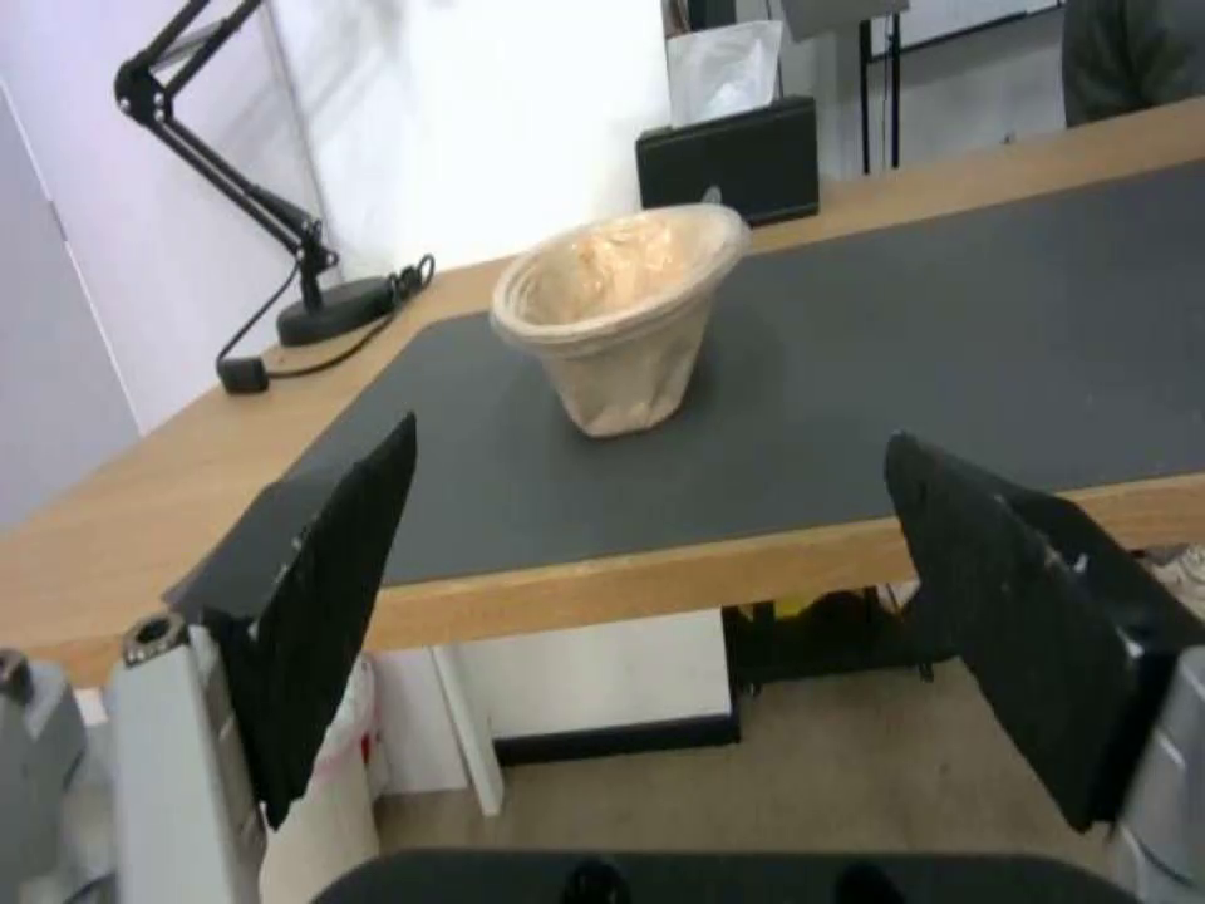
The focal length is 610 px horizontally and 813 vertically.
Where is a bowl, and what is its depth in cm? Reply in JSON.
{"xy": [623, 313], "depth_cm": 28.7}
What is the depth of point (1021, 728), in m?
0.089
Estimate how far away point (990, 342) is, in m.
0.349
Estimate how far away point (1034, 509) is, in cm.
9.1
